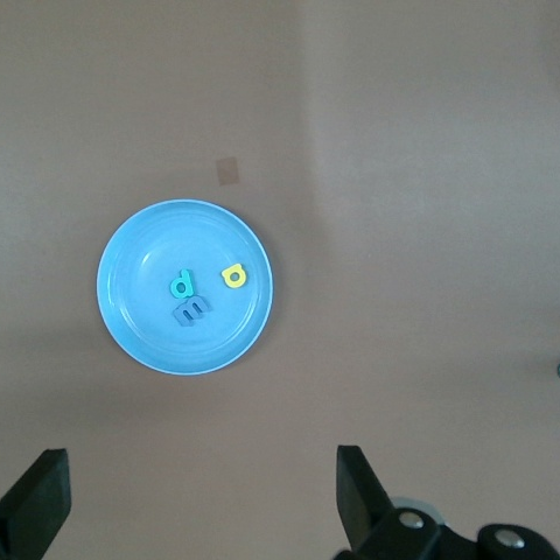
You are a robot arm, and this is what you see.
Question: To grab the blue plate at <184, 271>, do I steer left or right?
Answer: left

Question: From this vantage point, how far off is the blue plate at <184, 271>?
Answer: 52.1 centimetres

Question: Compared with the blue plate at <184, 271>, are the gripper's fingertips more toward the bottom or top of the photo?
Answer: bottom

